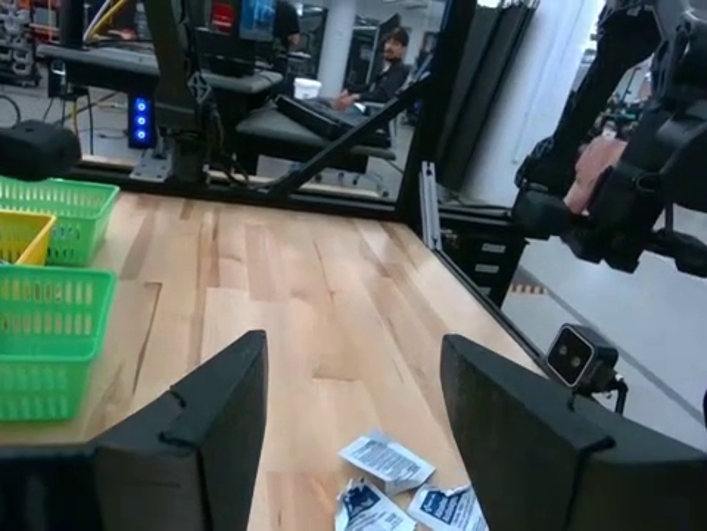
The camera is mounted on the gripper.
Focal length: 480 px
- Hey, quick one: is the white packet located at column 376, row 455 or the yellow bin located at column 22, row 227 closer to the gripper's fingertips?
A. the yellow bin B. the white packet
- B
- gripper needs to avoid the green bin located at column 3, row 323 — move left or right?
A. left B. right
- B
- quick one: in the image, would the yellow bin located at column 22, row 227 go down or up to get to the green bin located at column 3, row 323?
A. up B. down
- B
